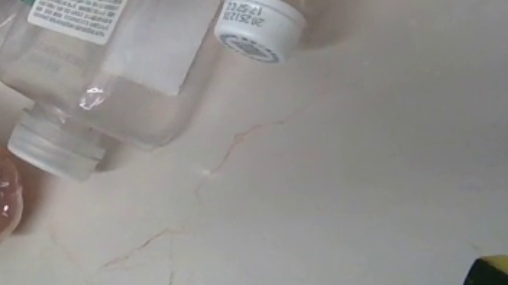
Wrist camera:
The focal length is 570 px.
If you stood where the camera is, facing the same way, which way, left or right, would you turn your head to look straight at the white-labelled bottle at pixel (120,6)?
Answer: Left
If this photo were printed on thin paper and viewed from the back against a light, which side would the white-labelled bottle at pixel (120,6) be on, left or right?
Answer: Right
